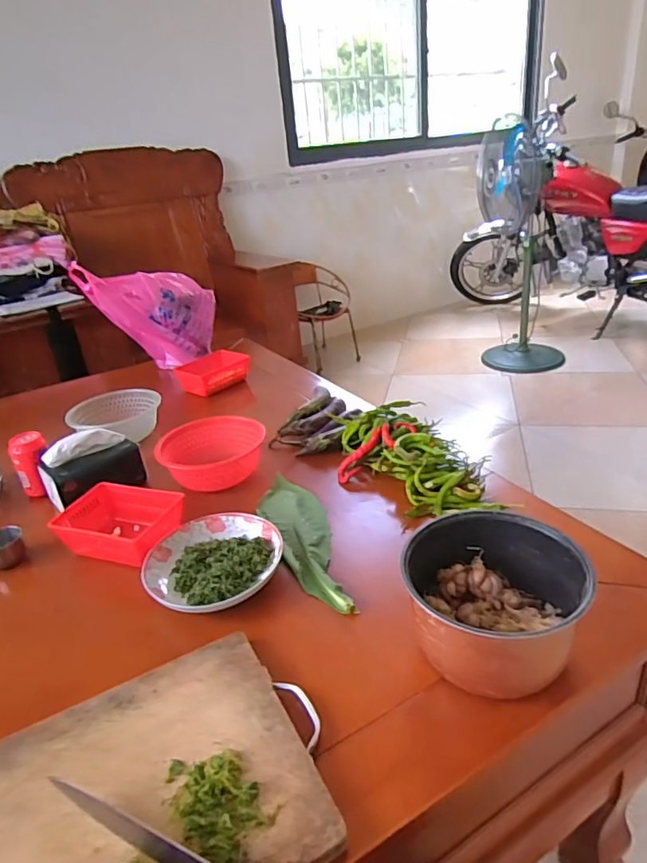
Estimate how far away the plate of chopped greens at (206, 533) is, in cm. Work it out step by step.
Endpoints: (142, 585), (282, 541)
Real size ≈ 18.5 cm
Apparent size = √((282 − 142)² + (585 − 541)²) = 147 px
Focal length ≈ 540 px
Distance = focal length × real size ÷ apparent size = 540 × 18.5 ÷ 147 = 68.0 cm
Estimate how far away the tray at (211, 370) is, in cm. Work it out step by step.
Endpoints: (181, 387), (249, 356)
Real size ≈ 17.4 cm
Apparent size = √((249 − 181)² + (387 − 356)²) = 75 px
Distance = focal length × real size ÷ apparent size = 540 × 17.4 ÷ 75 = 125.3 cm
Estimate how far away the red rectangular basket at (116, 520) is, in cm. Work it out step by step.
Endpoints: (56, 516), (174, 531)
Real size ≈ 16.9 cm
Apparent size = √((174 − 56)² + (531 − 516)²) = 119 px
Distance = focal length × real size ÷ apparent size = 540 × 16.9 ÷ 119 = 76.7 cm
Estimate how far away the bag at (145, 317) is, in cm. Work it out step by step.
Endpoints: (70, 278), (214, 293)
Real size ≈ 36.4 cm
Apparent size = √((214 − 70)² + (293 − 278)²) = 145 px
Distance = focal length × real size ÷ apparent size = 540 × 36.4 ÷ 145 = 135.6 cm
